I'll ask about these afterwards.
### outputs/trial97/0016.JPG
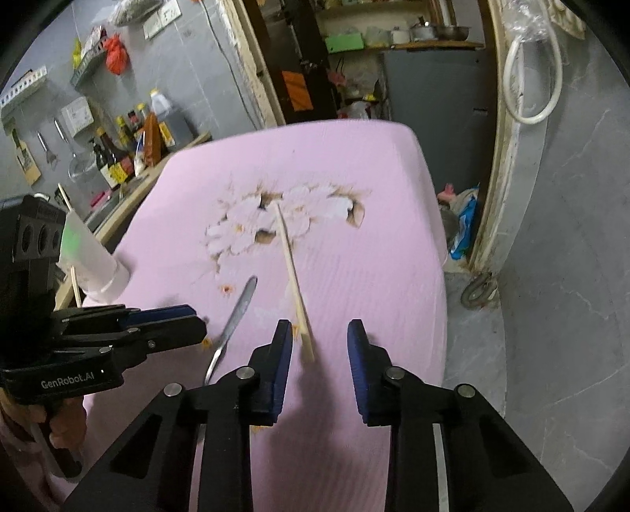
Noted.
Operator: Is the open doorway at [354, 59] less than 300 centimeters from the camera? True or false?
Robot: True
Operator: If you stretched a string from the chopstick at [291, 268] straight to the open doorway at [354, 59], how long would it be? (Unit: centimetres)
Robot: Just about 194.7 centimeters.
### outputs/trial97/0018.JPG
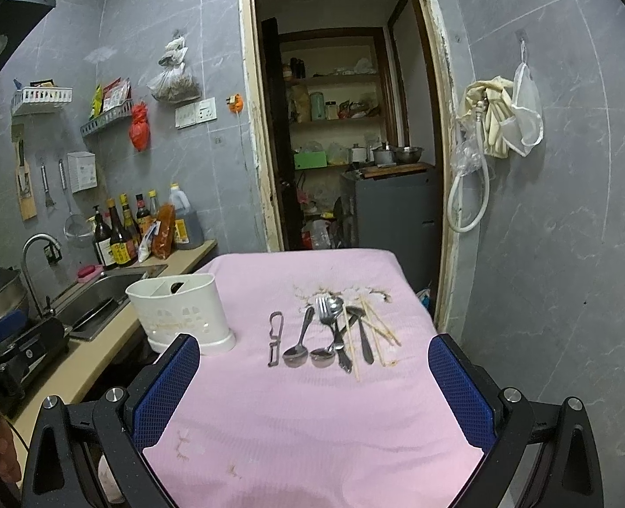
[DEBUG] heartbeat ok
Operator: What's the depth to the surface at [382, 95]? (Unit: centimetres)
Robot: Somewhere near 187.1 centimeters.
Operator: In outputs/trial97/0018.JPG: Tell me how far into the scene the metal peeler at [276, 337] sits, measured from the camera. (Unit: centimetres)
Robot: The depth is 45.1 centimeters.
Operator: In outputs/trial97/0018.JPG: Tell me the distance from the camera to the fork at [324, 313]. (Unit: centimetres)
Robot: Around 51.0 centimeters.
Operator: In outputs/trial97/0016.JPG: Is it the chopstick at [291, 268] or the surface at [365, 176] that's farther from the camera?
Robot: My answer is the surface at [365, 176].
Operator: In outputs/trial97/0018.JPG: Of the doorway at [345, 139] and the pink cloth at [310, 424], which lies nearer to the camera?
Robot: The pink cloth is closer.
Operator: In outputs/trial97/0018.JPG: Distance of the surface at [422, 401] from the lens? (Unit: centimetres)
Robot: Roughly 28.4 centimeters from the viewpoint.
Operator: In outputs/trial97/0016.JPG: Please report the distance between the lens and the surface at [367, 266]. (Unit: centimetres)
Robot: Close to 17.4 centimeters.
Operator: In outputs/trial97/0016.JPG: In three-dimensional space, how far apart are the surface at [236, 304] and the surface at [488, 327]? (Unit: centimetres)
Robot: Somewhere around 96.2 centimeters.
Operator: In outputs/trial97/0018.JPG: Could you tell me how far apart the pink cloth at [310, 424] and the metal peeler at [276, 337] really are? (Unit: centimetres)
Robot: 19.4 centimeters or so.
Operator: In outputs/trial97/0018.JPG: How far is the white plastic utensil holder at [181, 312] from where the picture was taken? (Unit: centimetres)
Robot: Roughly 39.0 centimeters.
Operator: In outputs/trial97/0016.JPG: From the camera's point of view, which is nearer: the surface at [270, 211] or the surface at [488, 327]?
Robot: The surface at [270, 211] is closer.
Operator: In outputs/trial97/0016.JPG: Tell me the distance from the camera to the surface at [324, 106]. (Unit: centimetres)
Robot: Its depth is about 122.8 centimeters.
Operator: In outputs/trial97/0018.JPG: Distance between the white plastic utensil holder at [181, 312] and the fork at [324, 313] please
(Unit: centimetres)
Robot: About 26.3 centimeters, straight-line.
